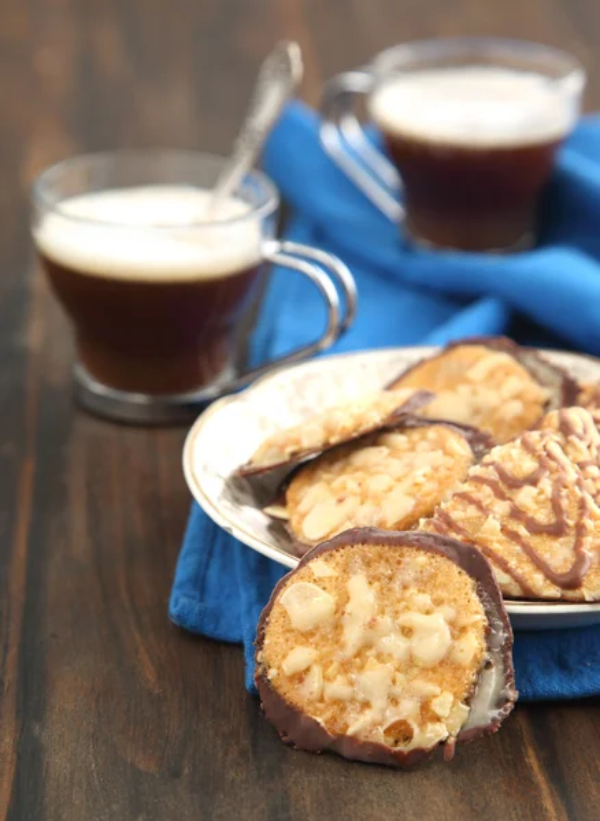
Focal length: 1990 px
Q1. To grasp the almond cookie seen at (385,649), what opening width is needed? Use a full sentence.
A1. A grasp on the almond cookie seen at (385,649) requires a jaw opening of about 2.4 inches.

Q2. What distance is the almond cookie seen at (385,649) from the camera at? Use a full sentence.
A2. The almond cookie seen at (385,649) has a depth from the camera of 18.8 inches.

